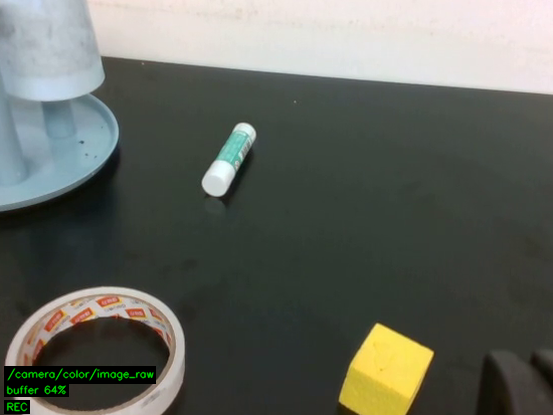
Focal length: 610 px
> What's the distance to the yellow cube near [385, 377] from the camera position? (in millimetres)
315 millimeters
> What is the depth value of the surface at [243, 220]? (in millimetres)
457 millimeters
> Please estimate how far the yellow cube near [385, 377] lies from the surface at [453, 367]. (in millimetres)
78 millimeters
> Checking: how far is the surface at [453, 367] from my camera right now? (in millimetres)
372 millimeters
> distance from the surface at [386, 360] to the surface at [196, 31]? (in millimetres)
443 millimeters
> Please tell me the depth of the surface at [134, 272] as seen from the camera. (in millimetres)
406 millimeters
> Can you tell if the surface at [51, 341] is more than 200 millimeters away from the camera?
Yes
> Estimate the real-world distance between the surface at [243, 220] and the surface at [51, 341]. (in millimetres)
162 millimeters
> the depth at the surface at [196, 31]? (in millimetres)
647 millimeters
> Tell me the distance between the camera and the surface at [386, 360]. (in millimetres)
324 millimeters
